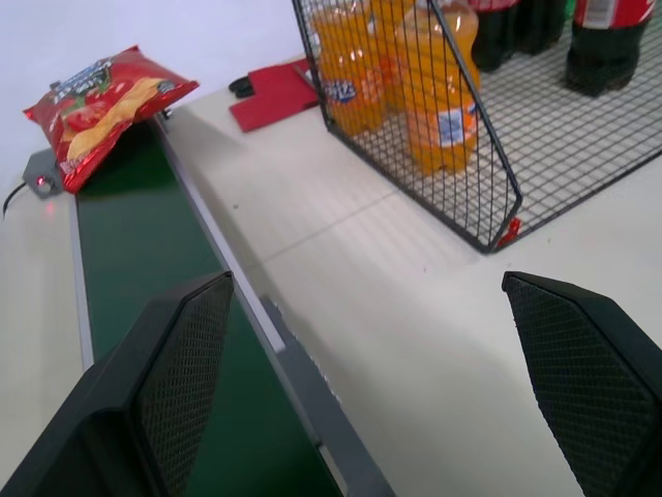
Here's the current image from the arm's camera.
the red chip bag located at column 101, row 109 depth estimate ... 371 millimeters
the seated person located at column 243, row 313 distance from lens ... no seated person visible
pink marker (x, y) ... no pink marker in this image
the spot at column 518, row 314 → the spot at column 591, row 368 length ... 29 millimeters
